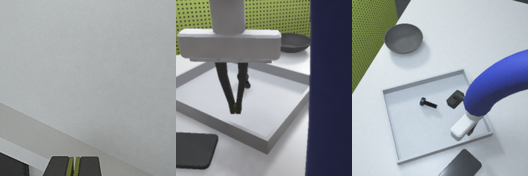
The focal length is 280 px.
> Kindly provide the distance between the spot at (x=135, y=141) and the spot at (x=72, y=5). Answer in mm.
about 84 millimetres
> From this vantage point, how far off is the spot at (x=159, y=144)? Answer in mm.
about 165 millimetres
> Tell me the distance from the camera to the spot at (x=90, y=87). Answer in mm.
about 156 millimetres
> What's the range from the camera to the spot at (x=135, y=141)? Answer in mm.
about 165 millimetres
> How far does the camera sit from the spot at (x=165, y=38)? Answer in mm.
about 146 millimetres
